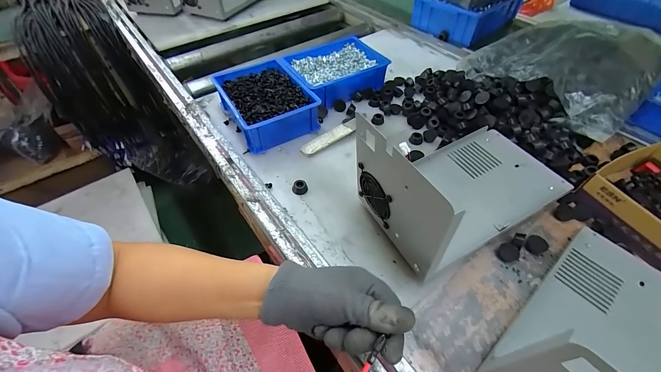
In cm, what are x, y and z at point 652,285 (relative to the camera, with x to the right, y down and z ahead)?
(39.0, 12.0, 35.3)

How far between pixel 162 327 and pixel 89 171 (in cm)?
112.2

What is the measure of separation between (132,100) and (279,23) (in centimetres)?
65.2

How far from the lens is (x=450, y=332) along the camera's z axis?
0.34 metres

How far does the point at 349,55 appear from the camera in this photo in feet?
2.19

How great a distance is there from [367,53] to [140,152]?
107.3 centimetres

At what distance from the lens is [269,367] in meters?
0.41

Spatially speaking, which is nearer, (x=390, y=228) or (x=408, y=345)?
(x=408, y=345)

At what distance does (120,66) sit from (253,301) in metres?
1.12

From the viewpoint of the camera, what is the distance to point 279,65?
61.9cm

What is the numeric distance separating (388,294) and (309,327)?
0.08m

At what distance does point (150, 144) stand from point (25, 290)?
1.18 metres

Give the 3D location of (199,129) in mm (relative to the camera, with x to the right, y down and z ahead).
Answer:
(-258, -111, 573)

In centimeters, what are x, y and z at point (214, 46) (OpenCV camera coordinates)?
(-33.1, -39.7, 83.1)

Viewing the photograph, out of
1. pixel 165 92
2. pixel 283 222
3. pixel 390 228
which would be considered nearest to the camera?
pixel 390 228

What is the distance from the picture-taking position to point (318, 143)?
0.53m

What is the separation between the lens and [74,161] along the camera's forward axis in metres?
1.15

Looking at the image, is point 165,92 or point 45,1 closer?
point 165,92

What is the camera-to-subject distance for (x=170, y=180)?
54.19 inches

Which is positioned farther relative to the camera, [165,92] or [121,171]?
[121,171]

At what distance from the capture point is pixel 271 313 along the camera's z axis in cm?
28.1

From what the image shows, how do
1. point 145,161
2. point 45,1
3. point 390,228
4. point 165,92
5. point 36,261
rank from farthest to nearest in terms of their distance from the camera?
point 145,161
point 45,1
point 165,92
point 390,228
point 36,261

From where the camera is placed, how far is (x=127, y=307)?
292mm
